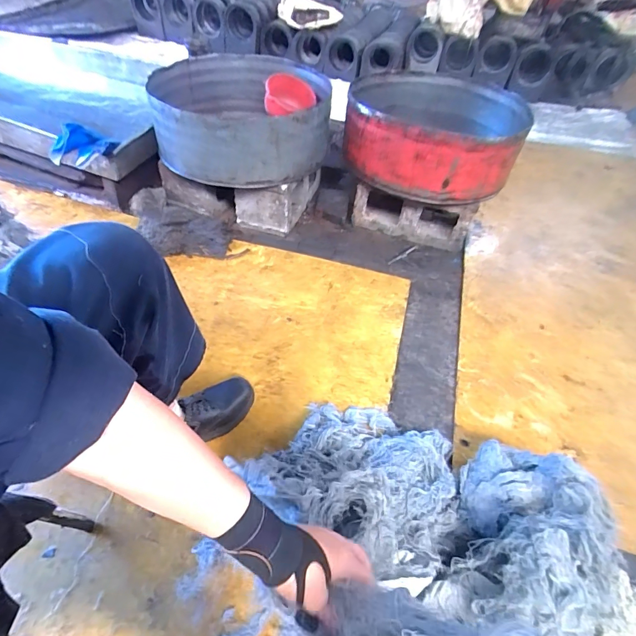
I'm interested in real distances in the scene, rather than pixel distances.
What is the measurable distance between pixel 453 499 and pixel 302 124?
3.223ft

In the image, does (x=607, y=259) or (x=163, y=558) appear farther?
(x=607, y=259)

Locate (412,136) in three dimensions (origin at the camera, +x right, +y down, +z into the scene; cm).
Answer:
(25.1, -48.3, 102.4)

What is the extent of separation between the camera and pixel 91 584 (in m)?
0.621

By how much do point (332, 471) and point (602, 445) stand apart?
2.015 feet

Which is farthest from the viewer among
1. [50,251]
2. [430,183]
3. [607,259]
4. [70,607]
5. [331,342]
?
[607,259]

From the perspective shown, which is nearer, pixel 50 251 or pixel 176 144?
pixel 50 251

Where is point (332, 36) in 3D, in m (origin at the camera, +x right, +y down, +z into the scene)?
(0.085, -1.681, 2.300)

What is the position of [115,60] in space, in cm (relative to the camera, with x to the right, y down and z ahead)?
(-95.4, -121.0, 180.9)

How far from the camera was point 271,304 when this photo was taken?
3.492 feet

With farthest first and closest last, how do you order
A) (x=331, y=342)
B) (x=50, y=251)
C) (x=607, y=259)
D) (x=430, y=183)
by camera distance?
(x=607, y=259)
(x=430, y=183)
(x=331, y=342)
(x=50, y=251)

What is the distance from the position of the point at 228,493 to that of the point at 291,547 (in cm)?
8.7

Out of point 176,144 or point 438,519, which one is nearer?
point 438,519

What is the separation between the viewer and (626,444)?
838 mm

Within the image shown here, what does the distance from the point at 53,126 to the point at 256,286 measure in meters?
1.057

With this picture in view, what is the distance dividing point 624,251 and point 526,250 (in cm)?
34.3

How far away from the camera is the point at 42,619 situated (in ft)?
1.929

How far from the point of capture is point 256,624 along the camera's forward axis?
59.7 centimetres

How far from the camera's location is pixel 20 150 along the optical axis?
131.8 centimetres

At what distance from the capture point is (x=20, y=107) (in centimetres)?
148.7

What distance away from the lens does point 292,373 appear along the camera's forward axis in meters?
0.921

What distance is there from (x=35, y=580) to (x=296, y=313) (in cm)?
72.4

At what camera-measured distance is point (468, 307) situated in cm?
107.7
